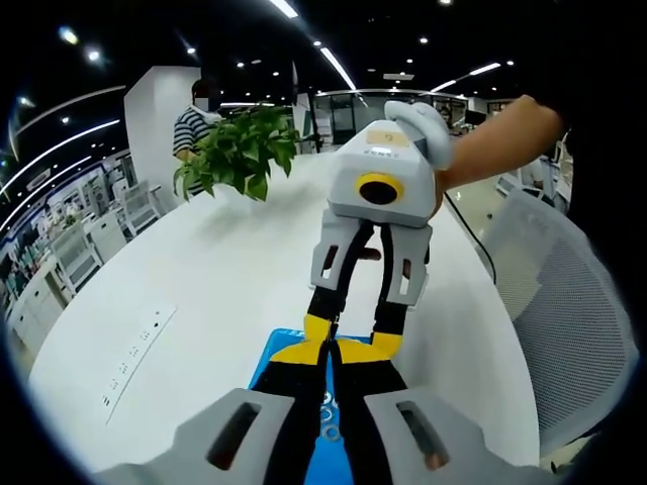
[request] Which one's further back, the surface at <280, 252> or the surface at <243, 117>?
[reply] the surface at <243, 117>
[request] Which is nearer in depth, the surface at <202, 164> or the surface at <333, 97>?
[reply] the surface at <202, 164>
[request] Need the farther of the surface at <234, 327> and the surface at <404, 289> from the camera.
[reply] the surface at <234, 327>
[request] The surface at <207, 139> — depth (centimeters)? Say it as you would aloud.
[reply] fifty-one centimetres
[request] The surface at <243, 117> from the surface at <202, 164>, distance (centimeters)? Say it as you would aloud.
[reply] eighteen centimetres
